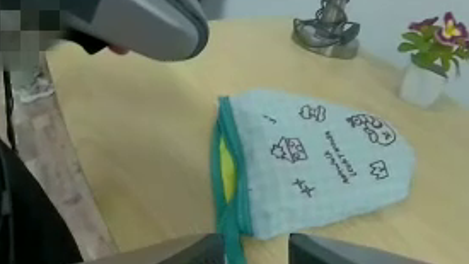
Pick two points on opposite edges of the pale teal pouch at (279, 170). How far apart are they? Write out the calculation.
Actual span ≈ 14.8 cm
Edge pixels: (219, 98), (326, 225)
Span in the image = sqrt((326 - 219)^2 + (225 - 98)^2) = 166 px
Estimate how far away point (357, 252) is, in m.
0.085
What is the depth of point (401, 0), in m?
0.630
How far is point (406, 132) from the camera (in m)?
0.334
